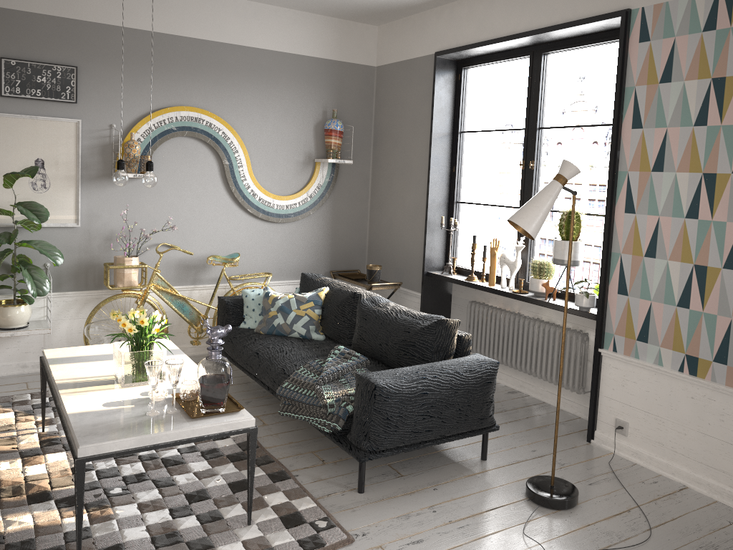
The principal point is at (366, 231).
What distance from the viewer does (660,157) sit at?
3559 millimetres

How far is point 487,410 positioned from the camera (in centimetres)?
348

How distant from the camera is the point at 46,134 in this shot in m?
4.61

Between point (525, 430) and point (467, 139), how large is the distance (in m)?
2.52

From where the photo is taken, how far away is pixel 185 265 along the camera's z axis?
527 cm

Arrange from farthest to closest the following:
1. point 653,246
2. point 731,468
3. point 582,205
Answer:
1. point 582,205
2. point 653,246
3. point 731,468

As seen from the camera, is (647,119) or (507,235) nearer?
(647,119)

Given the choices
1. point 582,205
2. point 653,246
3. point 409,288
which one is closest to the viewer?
point 653,246

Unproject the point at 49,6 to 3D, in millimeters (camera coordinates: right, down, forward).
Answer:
(-2286, -1619, 4560)

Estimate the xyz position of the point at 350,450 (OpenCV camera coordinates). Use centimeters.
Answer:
(-8, 109, 317)

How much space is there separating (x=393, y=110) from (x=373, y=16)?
0.84 m

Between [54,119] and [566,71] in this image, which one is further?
[566,71]

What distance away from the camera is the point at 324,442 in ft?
12.3

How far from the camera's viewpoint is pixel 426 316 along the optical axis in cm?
378

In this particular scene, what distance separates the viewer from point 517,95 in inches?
1841

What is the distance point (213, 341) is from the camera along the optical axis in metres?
2.77

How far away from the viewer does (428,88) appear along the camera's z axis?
536cm

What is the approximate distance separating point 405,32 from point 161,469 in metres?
4.07

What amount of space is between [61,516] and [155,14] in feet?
12.0

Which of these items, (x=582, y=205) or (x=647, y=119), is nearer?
(x=647, y=119)

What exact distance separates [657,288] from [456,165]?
2.17 meters

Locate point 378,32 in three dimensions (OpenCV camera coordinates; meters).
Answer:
(0.11, -1.89, 6.01)

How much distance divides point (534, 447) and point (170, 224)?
3241 mm
